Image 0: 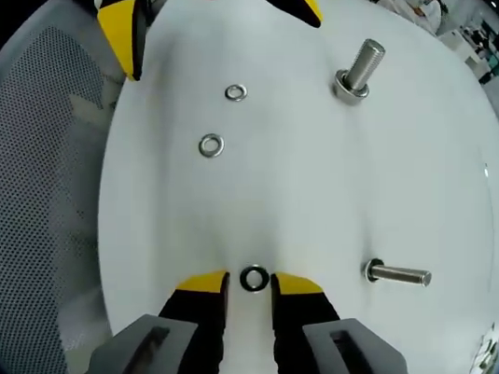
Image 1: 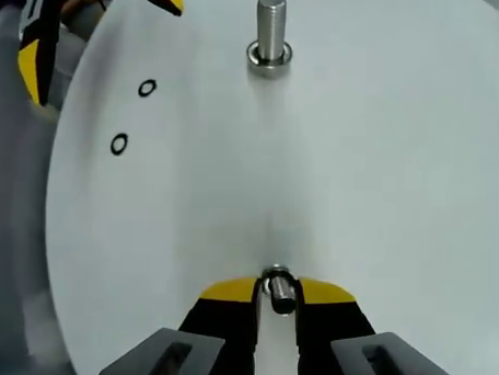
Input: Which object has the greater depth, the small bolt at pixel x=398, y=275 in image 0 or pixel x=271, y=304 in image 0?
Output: Pixel x=271, y=304 in image 0
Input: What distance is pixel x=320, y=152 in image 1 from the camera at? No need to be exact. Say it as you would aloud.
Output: Fifteen centimetres
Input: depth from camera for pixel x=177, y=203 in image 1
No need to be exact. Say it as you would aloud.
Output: Fifteen centimetres
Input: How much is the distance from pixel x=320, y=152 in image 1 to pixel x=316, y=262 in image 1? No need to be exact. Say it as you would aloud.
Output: Seven centimetres
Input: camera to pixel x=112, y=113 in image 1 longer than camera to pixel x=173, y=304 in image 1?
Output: Yep
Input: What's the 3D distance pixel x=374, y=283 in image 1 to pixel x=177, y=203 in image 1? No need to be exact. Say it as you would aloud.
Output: Fifteen centimetres
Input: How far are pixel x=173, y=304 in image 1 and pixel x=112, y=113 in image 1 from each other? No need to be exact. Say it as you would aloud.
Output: Sixteen centimetres
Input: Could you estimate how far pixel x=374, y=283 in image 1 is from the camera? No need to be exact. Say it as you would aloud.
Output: Thirteen centimetres
